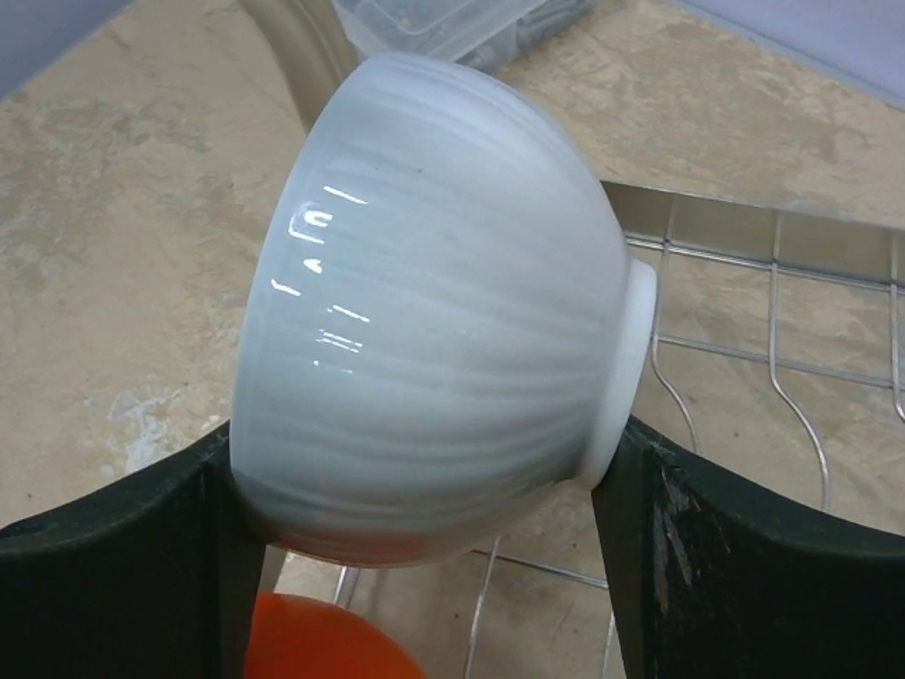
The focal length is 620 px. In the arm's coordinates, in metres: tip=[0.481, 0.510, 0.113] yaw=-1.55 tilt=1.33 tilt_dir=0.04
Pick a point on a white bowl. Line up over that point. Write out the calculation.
White bowl: at (453, 303)
Spot straight below the gripper: (434, 412)
Error right in the picture ≈ 0.008 m
Error up in the picture ≈ -0.003 m
Picture right, in the arm's axes = (cos(yaw), sin(yaw)) = (cos(-1.55), sin(-1.55)) = (0.021, -1.000)
Picture up, in the arm's axes = (-sin(yaw), cos(yaw)) = (1.000, 0.021)
Move = error right × picture right + error up × picture up = 0.008 × (0.021, -1.000) + (-0.003) × (1.000, 0.021) = (-0.003, -0.008) m
New position = tip + move = (0.481, 0.510) + (-0.003, -0.008) = (0.478, 0.502) m
Length of the move = √((-0.003)² + (-0.008)²) = 0.009 m
Lined up to begin with (within 0.02 m)? 0.009 < 0.02, so yes
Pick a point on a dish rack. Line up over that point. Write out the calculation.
Dish rack: at (894, 289)
Spot straight below the gripper: (434, 412)
Error right in the picture ≈ 0.189 m
Error up in the picture ≈ 0.083 m
Picture right, in the arm's axes = (cos(yaw), sin(yaw)) = (cos(-1.55), sin(-1.55)) = (0.021, -1.000)
Picture up, in the arm's axes = (-sin(yaw), cos(yaw)) = (1.000, 0.021)
Move = error right × picture right + error up × picture up = 0.189 × (0.021, -1.000) + 0.083 × (1.000, 0.021) = (0.087, -0.187) m
New position = tip + move = (0.481, 0.510) + (0.087, -0.187) = (0.568, 0.323) m
Length of the move = √(0.087² + (-0.187)²) = 0.206 m
Lined up to begin with (within 0.02 m)? 0.206 ≥ 0.02, so no
